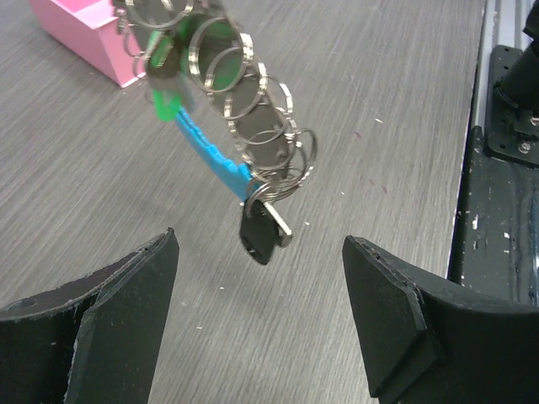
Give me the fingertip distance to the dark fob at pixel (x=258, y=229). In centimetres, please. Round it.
1 cm

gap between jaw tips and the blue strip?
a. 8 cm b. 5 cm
b.

